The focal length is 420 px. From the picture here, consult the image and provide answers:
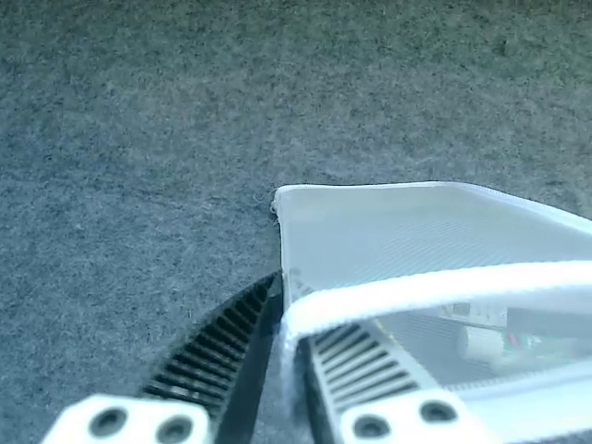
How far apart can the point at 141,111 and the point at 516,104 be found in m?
0.285

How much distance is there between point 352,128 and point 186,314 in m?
0.179

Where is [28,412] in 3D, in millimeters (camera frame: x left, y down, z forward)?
(168, 121, 261)

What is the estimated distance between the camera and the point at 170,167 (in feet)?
1.000

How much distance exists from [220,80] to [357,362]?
279 mm

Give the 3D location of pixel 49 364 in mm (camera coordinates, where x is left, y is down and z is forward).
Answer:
(158, 93, 268)

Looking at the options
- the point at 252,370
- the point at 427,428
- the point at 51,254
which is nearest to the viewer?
the point at 427,428

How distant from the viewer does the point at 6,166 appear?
0.302m

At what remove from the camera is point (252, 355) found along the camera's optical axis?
0.101 m

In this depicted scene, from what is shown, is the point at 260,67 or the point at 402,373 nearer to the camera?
the point at 402,373

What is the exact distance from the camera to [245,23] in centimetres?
33.6

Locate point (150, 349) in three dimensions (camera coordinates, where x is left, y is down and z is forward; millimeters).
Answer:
(95, 85, 273)

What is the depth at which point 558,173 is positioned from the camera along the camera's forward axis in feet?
1.013

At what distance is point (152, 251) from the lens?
289mm

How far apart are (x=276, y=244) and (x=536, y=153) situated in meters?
0.205

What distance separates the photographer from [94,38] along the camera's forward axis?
0.330 metres

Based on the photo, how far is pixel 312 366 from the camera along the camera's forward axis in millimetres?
94

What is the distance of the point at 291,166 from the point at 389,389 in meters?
0.237

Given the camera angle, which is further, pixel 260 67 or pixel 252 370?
pixel 260 67

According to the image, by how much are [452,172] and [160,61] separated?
0.780ft

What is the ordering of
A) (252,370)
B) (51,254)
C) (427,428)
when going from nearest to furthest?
(427,428) → (252,370) → (51,254)

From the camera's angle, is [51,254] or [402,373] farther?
[51,254]

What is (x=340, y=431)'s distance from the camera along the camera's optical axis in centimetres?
7.3
